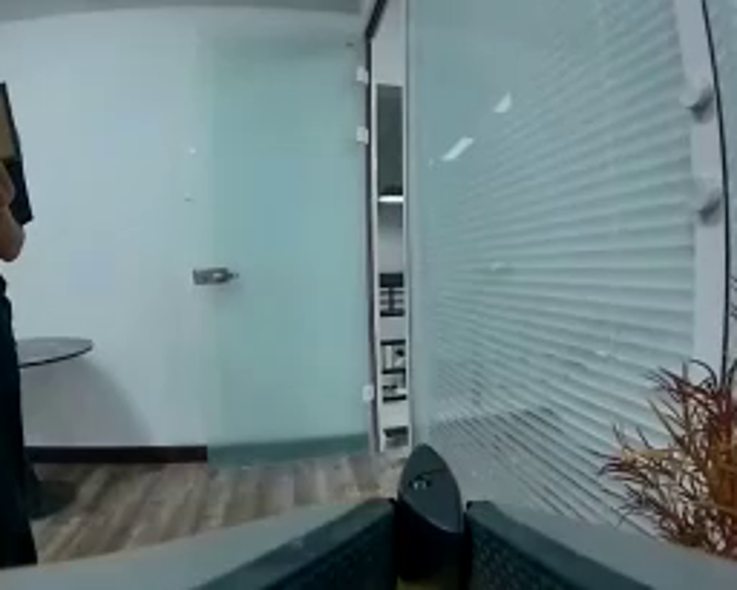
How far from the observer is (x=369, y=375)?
2.456 m

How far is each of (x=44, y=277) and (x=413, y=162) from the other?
2185 millimetres

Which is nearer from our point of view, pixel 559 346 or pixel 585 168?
pixel 585 168

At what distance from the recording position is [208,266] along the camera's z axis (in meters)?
2.323

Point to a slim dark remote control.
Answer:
(427, 551)

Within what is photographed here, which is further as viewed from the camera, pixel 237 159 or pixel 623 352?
pixel 237 159

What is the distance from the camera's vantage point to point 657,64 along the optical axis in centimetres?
36.8

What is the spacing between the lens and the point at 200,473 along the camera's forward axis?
2247 mm

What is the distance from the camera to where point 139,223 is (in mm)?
2269

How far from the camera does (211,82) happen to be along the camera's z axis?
225.3 cm

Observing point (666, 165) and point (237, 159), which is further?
point (237, 159)

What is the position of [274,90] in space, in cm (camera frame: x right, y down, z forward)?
(-53.9, -112.2, 229.0)

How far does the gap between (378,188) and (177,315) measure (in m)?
1.299

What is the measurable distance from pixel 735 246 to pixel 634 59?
25.5 centimetres

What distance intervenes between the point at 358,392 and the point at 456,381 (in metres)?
1.481

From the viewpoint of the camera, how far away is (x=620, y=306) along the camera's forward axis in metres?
0.460

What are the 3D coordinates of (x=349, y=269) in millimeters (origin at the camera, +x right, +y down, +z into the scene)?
(-105, -143, 2402)

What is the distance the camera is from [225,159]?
229.3 cm
